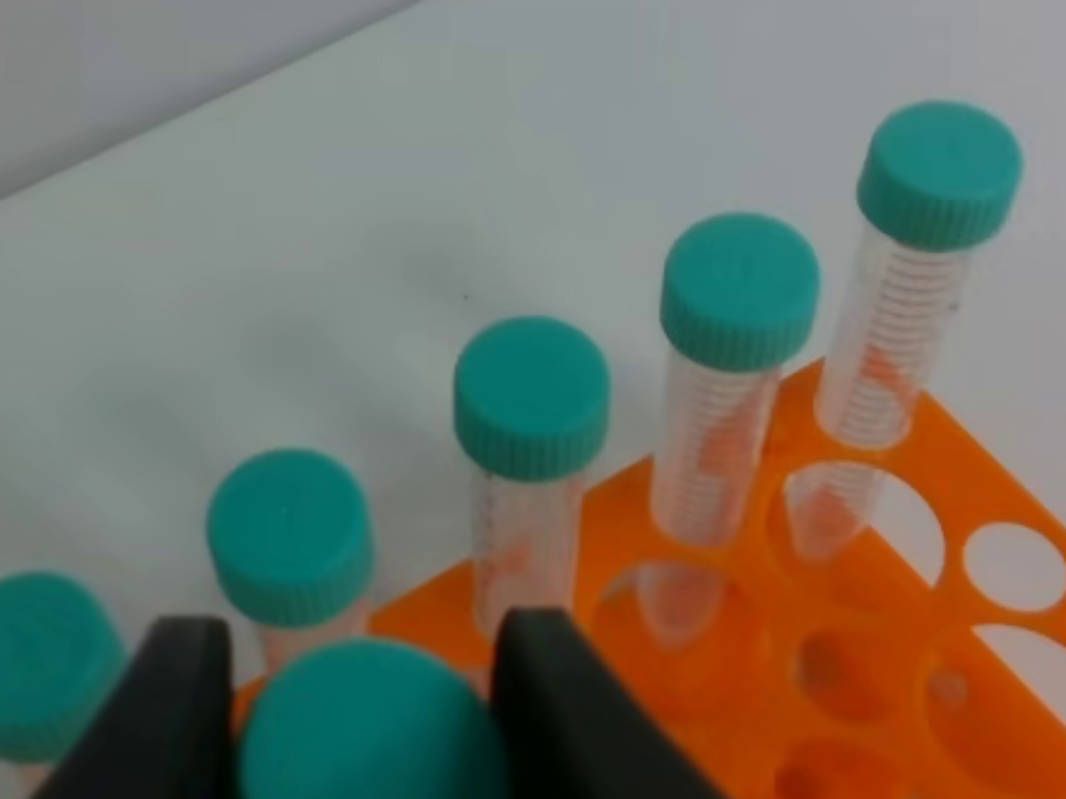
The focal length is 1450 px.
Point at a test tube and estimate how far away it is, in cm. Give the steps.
Location: (366, 773)
Opposite edges: (237, 784), (506, 784)
Size in the image = 506 − 237 = 269 px
Actual size ≈ 1.9 cm
Distance from the camera = focal length × actual size / size in the image = 1450 × 1.9 / 269 = 10.2 cm
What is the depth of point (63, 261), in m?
0.38
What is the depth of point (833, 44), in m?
0.40
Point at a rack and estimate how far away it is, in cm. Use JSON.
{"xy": [891, 742], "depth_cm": 23.2}
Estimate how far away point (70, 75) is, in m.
0.38
